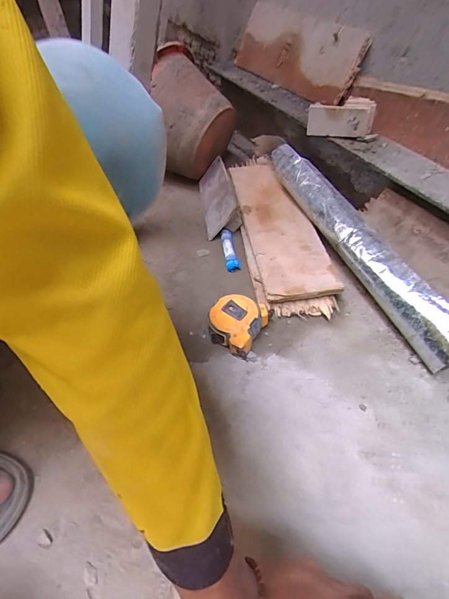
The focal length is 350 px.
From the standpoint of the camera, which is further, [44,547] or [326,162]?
[326,162]

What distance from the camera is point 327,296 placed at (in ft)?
1.78

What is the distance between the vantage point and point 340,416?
1.449 ft

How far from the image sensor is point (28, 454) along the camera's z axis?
1.346 ft

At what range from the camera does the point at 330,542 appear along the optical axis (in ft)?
1.17

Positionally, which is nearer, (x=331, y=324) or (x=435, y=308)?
(x=435, y=308)

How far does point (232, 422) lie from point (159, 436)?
0.878 feet

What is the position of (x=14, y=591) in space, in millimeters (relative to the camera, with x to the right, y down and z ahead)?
(-198, 275, 330)

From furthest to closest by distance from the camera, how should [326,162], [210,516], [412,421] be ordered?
[326,162], [412,421], [210,516]

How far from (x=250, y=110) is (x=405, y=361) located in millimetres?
638

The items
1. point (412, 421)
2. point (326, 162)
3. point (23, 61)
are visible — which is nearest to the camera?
point (23, 61)

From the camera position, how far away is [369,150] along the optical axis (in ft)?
1.91

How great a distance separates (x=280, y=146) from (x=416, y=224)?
29.7 cm

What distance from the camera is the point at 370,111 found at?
1.882 feet

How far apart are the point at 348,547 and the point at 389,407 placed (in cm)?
17.1

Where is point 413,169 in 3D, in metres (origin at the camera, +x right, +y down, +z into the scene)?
(0.288, -0.198, 0.535)

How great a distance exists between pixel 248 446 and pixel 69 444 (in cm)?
21.2

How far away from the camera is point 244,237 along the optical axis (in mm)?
642

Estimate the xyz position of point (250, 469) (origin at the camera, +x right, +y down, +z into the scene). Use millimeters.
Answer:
(29, 193, 399)

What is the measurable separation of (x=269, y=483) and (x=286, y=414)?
83 millimetres

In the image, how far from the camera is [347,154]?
60.0cm

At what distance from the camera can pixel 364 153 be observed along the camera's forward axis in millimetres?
573

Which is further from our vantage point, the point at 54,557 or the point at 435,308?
the point at 435,308
